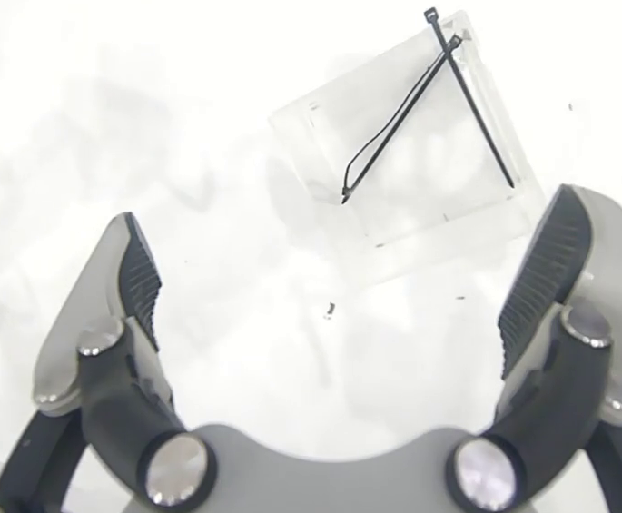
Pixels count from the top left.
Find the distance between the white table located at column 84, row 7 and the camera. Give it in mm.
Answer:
225 millimeters
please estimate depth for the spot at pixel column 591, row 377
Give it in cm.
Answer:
7.1 centimeters
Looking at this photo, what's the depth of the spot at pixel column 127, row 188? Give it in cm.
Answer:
26.6 centimeters
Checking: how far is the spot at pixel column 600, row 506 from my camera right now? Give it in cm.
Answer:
25.1 centimeters
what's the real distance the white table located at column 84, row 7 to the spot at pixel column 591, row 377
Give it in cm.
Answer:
29.2 centimeters
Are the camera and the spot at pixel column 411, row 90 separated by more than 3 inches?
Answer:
yes
